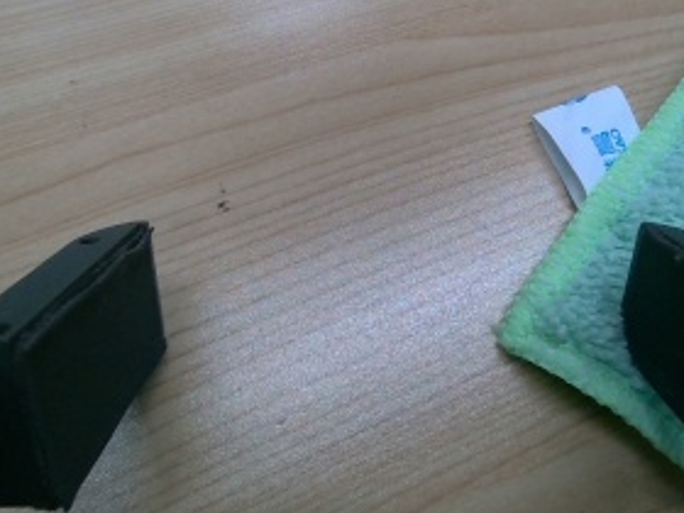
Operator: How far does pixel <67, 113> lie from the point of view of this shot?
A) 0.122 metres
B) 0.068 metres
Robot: A)
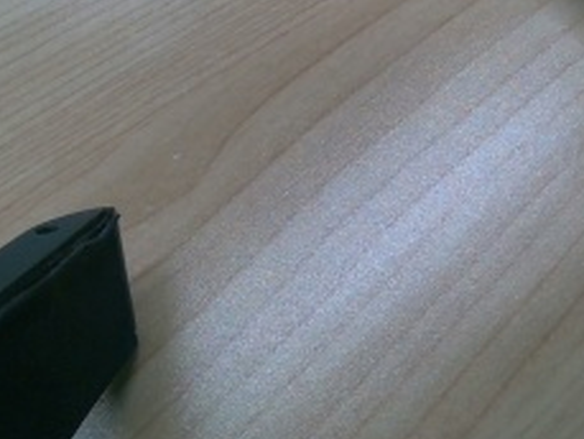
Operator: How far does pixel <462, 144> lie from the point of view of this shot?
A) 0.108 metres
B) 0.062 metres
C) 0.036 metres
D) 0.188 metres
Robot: A)
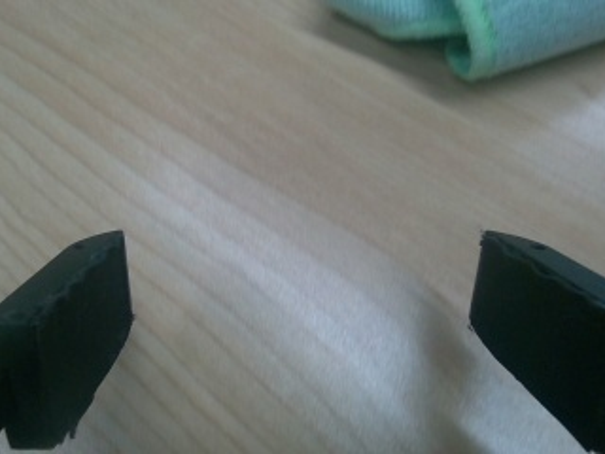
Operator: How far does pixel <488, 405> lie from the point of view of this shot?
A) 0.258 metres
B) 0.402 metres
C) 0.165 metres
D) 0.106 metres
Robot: D)
